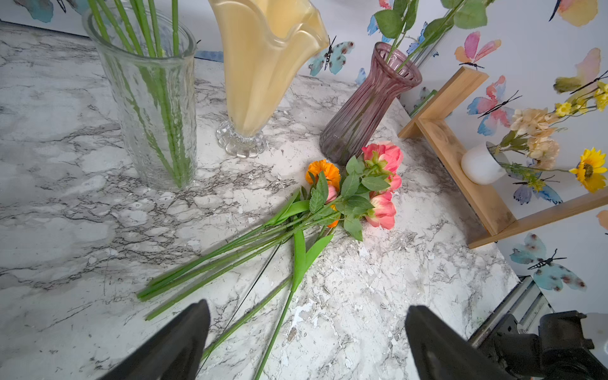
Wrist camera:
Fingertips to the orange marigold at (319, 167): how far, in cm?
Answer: 34.1cm.
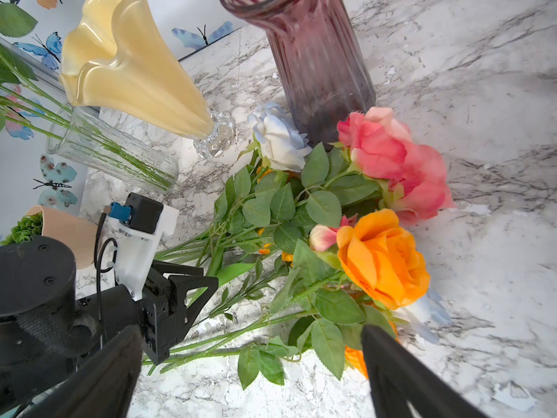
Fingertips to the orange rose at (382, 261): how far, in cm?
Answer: 13.0cm.
